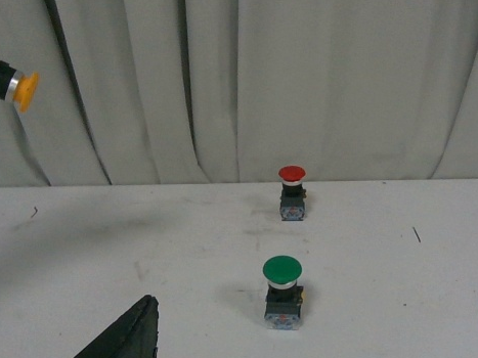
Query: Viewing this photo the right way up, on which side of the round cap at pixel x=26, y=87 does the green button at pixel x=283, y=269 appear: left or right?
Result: right
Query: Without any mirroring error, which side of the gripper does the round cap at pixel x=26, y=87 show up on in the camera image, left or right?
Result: left
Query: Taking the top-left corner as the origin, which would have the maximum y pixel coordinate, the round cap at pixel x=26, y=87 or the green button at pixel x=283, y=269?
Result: the green button
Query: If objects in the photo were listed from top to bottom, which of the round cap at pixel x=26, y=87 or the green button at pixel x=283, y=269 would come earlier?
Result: the round cap
